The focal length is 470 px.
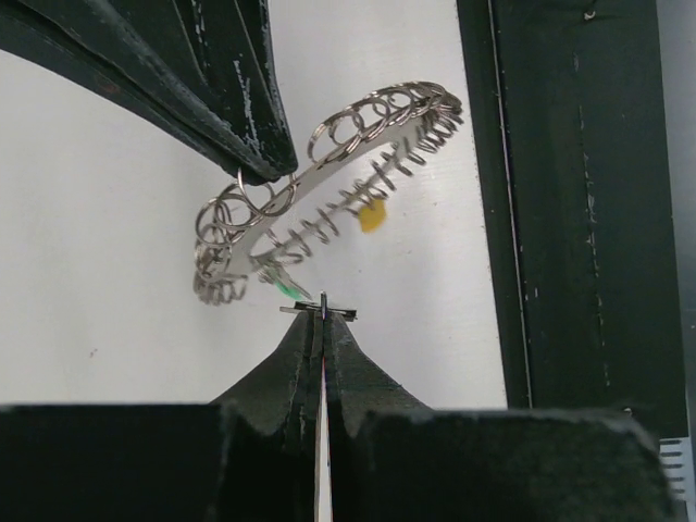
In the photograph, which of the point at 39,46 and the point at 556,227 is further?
the point at 556,227

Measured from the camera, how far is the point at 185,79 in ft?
0.414

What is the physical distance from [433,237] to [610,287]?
0.525 ft

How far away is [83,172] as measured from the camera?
0.473 meters

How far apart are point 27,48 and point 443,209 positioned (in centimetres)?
36.1

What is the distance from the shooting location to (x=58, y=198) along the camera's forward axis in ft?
1.572

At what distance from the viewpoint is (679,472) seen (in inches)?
16.71

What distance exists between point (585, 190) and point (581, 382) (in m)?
0.170

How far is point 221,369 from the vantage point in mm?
469

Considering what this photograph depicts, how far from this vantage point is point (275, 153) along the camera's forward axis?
0.488 feet

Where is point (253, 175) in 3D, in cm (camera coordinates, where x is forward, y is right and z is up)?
(14.9, -3.0, 2.7)

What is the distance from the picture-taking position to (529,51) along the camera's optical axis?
419mm

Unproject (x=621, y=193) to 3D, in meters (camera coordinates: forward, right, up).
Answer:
(0.416, 0.236, 0.059)

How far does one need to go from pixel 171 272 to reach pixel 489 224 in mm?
313

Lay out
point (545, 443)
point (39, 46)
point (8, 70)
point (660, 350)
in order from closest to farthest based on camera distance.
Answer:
point (545, 443) → point (39, 46) → point (660, 350) → point (8, 70)

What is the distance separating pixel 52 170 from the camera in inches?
18.81

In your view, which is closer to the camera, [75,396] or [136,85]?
[136,85]

